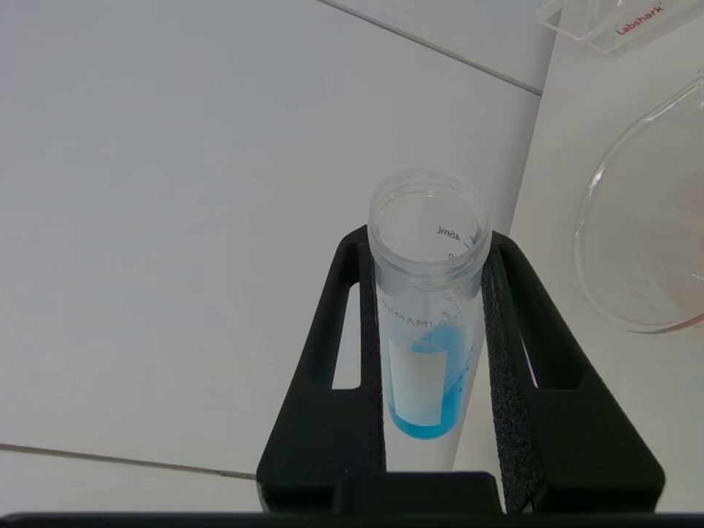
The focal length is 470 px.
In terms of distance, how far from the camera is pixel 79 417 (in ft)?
1.192

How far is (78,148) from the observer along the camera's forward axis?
0.369m

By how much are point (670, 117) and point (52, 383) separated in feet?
1.347

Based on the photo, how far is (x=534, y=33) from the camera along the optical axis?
0.455m

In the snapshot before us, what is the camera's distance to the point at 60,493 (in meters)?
0.361

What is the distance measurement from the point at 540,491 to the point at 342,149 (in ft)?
1.220

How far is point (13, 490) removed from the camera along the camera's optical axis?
1.161ft

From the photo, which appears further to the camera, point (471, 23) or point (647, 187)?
point (471, 23)

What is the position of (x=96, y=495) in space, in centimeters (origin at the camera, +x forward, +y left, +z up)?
(36.7, 19.0, -17.3)

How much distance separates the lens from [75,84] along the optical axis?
0.371 m

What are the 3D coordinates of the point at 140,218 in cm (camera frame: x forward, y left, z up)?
(37.3, 16.1, 3.5)

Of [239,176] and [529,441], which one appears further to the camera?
[239,176]

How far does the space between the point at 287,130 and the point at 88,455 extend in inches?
11.55

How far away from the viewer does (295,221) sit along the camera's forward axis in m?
0.400

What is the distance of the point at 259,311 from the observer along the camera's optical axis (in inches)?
15.50

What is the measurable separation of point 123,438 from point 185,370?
0.066 m

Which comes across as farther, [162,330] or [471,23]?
[471,23]
